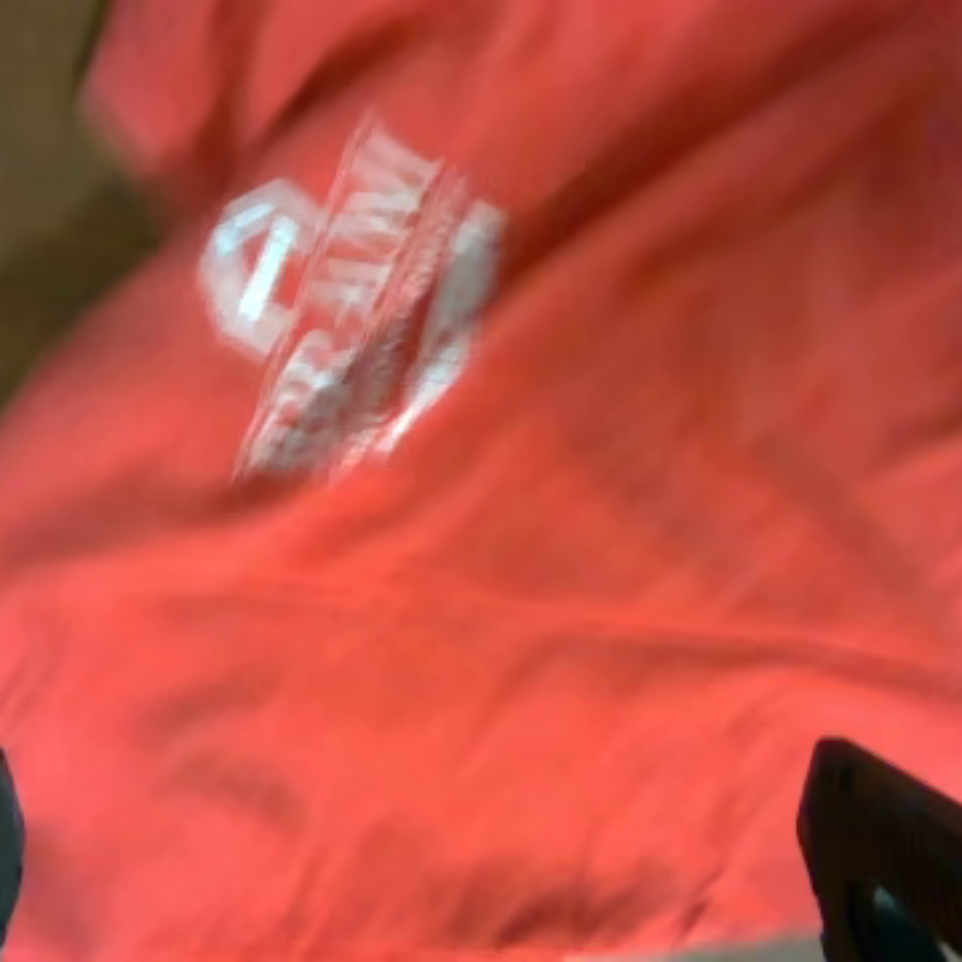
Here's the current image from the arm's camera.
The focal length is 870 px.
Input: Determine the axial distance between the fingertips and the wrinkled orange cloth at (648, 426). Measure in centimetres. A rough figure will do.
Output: About 22cm
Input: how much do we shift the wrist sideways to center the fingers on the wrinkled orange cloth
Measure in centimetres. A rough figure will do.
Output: Right by 8cm
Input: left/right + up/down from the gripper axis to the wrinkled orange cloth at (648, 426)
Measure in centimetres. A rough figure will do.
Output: Right by 8cm; down by 5cm
